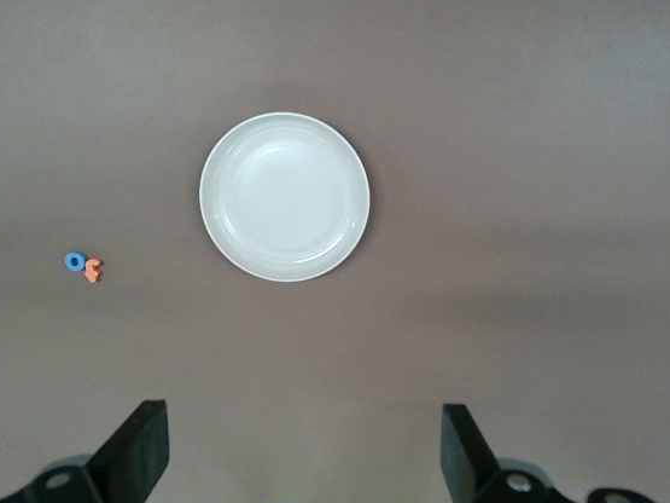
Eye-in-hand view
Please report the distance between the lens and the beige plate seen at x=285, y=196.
About 56.3 centimetres.
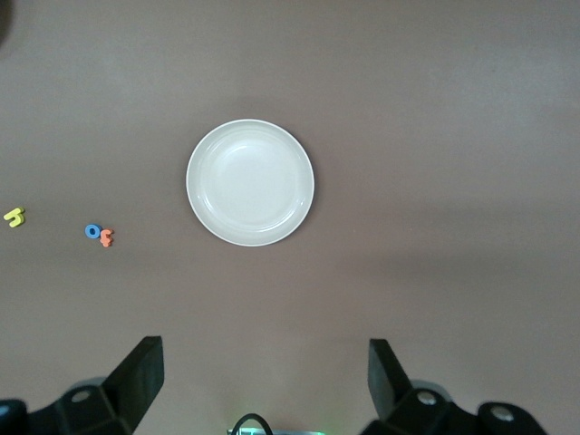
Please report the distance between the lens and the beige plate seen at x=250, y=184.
About 56.4 centimetres.
